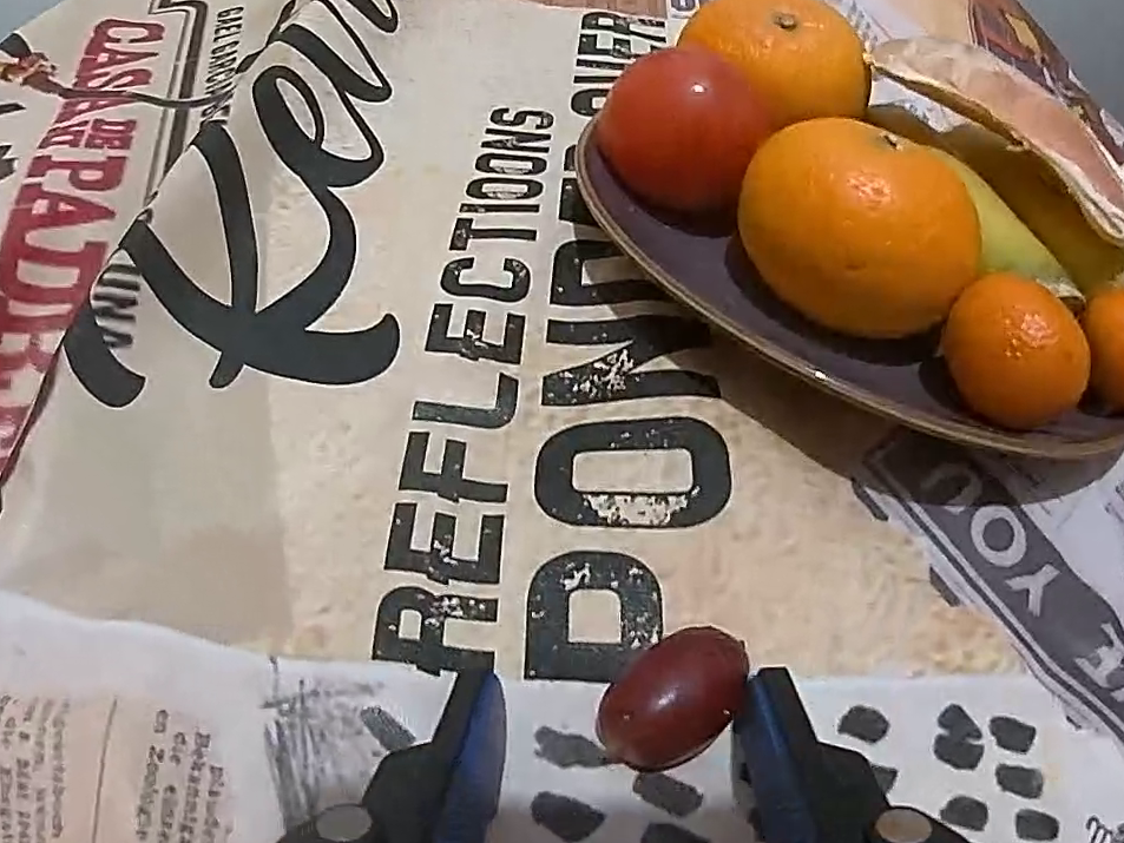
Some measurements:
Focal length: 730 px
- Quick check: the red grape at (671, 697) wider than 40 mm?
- no
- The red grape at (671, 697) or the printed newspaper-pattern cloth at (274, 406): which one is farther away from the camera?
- the printed newspaper-pattern cloth
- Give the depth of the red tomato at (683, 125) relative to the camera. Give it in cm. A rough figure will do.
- 17 cm
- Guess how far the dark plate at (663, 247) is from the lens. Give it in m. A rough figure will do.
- 0.17 m
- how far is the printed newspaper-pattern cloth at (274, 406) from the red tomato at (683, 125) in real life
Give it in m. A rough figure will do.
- 0.12 m
